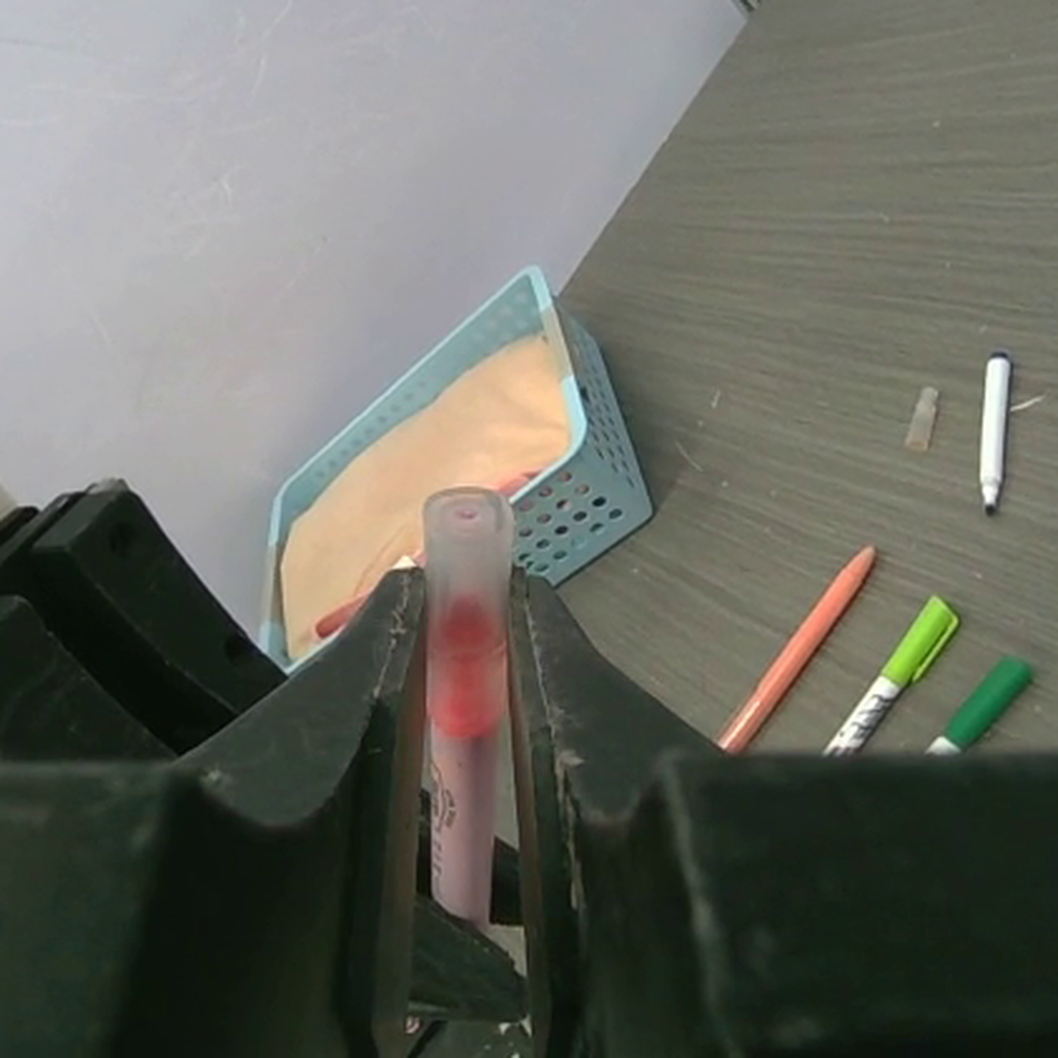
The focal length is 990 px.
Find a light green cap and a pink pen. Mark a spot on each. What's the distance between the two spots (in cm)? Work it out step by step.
Light green cap: at (936, 620), depth ≈ 41.6 cm
Pink pen: at (465, 520), depth ≈ 14.1 cm
Offset in the image plane ≈ 20.5 cm
Depth offset = 41.6 − 14.1 = 27.5 cm
Total distance = √(offset in the image plane² + depth offset²) = √(20.5² + 27.5²) = 34.3 cm
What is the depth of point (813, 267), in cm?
60.5
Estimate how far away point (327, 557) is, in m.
0.689
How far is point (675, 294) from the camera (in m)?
0.697
